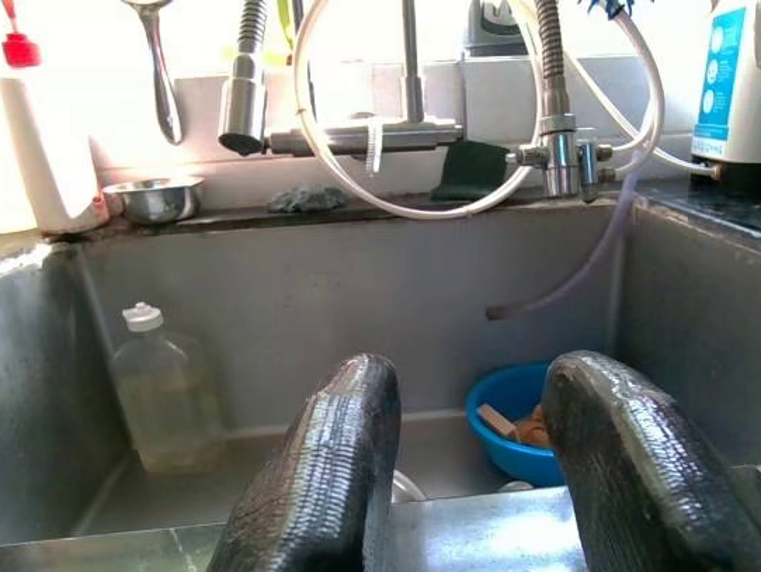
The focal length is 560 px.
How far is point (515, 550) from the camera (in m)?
0.126
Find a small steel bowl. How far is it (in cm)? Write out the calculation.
Pixel: (163, 200)
Opposite edges: (153, 180), (156, 224)
Size in pixels = √((156 − 153)² + (224 − 180)²) = 44 px
Physical size ≈ 4.0 cm
Distance from the camera = focal length × physical size / size in pixels = 560 × 4.0 / 44 = 50.9 cm
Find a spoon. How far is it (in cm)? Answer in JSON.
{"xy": [171, 115], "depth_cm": 54.4}
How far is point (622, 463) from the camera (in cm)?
6.9
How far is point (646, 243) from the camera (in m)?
0.508
